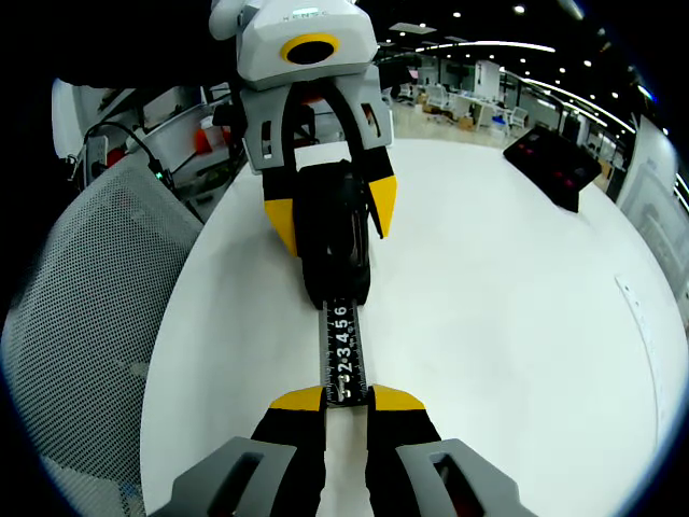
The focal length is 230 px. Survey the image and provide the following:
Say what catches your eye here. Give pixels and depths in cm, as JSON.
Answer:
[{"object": "short drawn blade", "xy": [341, 344], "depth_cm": 13.7}]

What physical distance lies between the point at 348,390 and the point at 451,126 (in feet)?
13.663

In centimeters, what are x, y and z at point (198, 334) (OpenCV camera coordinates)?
(-12.8, 5.3, 16.1)

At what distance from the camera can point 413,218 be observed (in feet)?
0.800

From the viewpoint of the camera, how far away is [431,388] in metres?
0.124

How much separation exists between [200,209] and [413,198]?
155.9 centimetres

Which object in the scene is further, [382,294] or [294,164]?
[382,294]

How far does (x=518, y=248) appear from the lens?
200 millimetres

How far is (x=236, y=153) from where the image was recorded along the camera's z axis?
89.8 cm

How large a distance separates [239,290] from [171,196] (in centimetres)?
19.9

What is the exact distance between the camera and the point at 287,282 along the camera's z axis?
19.2cm

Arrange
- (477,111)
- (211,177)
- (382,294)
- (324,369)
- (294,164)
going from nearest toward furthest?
1. (324,369)
2. (294,164)
3. (382,294)
4. (211,177)
5. (477,111)

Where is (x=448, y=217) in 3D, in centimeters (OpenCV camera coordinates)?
(11.6, -6.5, 24.1)

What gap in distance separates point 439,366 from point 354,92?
0.623 ft

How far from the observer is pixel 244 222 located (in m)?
0.269

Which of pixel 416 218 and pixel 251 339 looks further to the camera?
pixel 416 218

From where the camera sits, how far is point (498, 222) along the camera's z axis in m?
0.233

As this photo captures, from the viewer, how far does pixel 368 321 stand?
0.539ft
